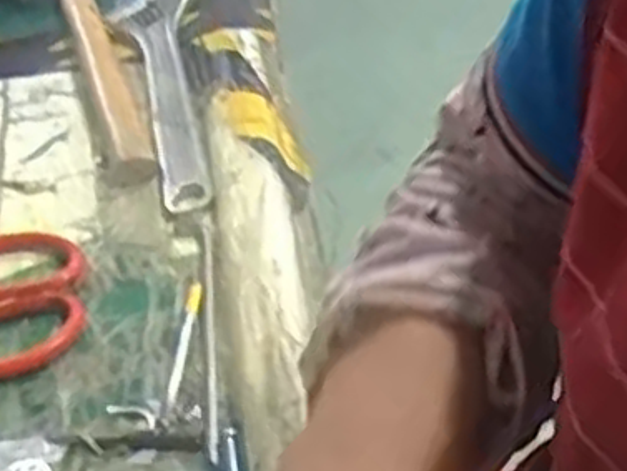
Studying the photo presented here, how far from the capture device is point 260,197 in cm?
60.8

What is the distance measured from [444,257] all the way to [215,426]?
7.02 inches

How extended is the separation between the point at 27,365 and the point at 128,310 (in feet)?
0.197

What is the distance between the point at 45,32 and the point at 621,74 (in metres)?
0.616

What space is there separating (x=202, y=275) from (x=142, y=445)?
0.373 ft

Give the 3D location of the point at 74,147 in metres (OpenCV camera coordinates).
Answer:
(-0.154, -0.057, 0.702)

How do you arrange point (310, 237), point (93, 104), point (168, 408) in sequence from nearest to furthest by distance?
point (168, 408) < point (310, 237) < point (93, 104)

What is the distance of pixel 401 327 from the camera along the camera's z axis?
1.171ft

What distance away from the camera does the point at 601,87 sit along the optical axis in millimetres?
279

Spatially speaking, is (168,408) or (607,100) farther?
(168,408)

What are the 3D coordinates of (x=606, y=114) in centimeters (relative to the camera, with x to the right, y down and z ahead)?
(7.3, -3.0, 27.9)

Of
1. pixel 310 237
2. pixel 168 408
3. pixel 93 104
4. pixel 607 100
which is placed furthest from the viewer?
pixel 93 104

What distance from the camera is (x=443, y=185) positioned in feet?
1.366

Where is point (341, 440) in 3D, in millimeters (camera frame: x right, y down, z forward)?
(8, 59, 315)

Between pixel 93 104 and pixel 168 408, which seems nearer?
pixel 168 408

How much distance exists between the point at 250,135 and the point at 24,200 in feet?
0.469

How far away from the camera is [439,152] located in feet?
1.422

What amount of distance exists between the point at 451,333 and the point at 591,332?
0.219ft

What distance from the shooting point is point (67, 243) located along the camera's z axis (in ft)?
2.048

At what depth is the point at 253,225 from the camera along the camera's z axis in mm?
587

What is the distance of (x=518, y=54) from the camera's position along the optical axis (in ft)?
1.276

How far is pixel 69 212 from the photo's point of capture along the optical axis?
0.650 m

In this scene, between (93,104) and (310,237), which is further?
(93,104)
